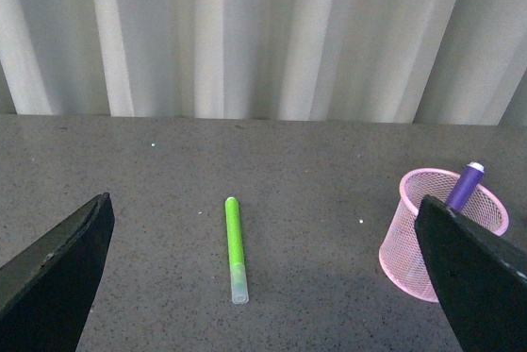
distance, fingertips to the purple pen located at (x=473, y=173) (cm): 34.1
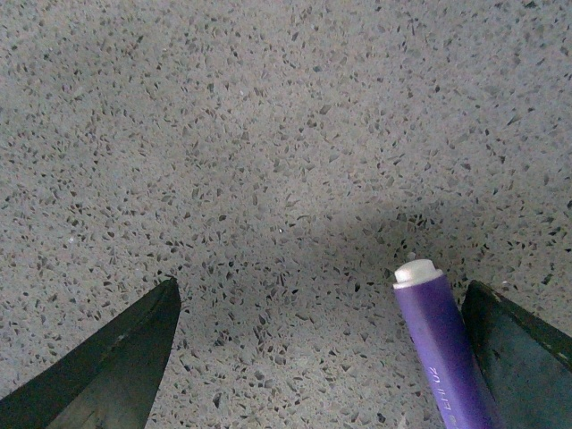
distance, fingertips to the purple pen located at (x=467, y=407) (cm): 5.1
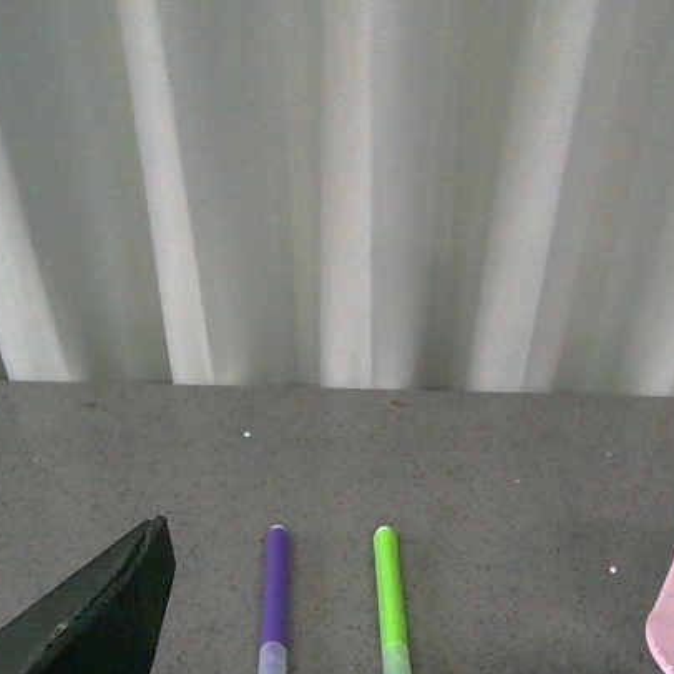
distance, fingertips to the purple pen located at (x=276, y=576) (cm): 33.9
